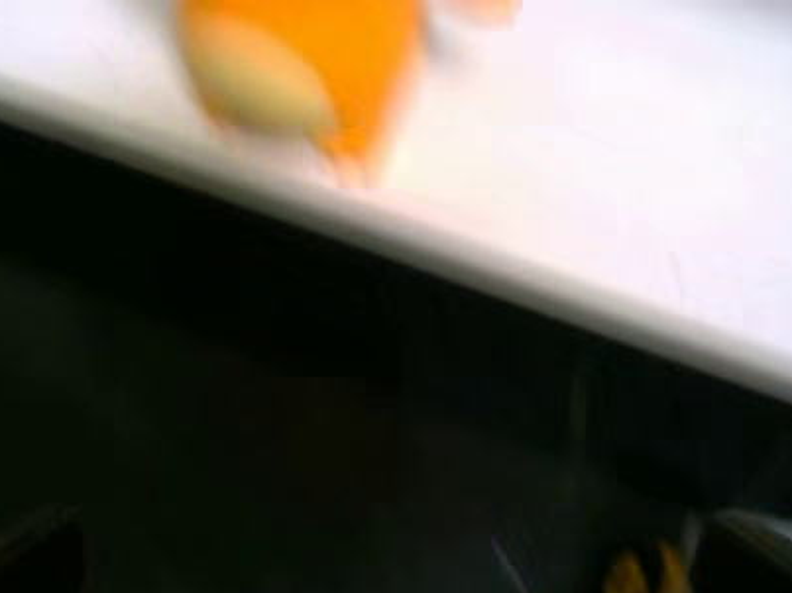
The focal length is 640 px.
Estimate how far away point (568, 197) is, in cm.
20.8
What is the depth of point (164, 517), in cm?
24.6
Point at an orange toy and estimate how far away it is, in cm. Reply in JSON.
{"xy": [297, 61], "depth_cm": 16.6}
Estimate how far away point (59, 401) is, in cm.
26.1
